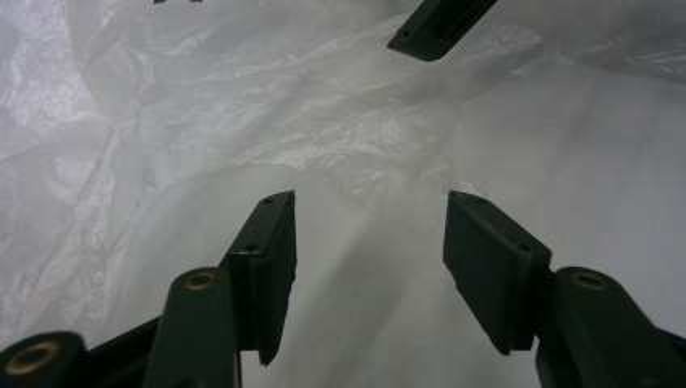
Prompt: Quick one: depth of the point at (112, 167) (m)? A rough figure will do.
Response: 0.16 m

Prompt: What's the 3D distance the point at (594, 185) to the point at (681, 167) (m)? A rough figure will do.
Response: 0.04 m

Prompt: Looking at this photo, what's the depth of the point at (681, 167) (m)? A rough figure will do.
Response: 0.14 m

